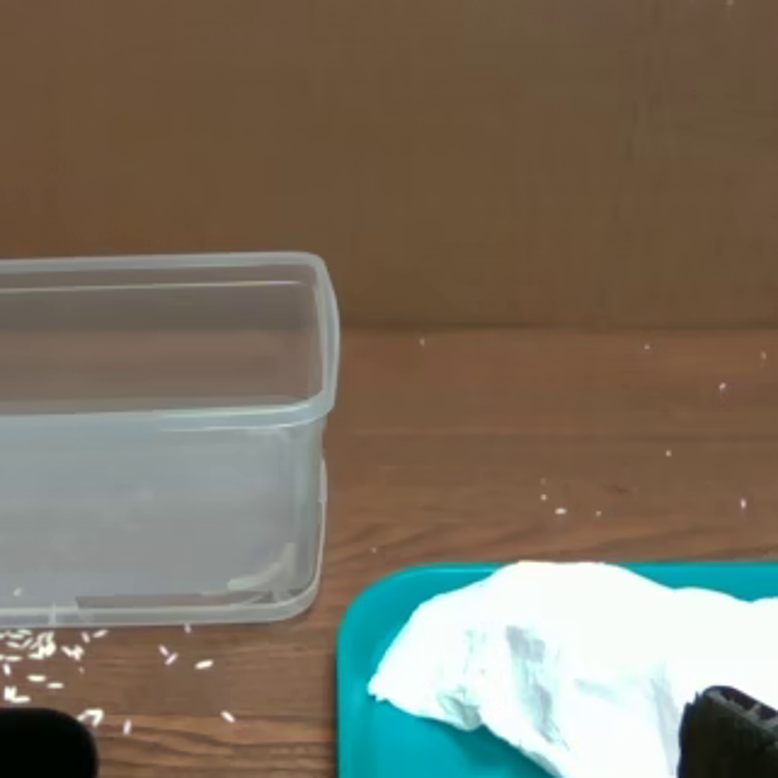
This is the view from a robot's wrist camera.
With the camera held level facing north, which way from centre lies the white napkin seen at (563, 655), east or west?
east

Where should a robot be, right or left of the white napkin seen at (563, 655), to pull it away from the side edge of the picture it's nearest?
left

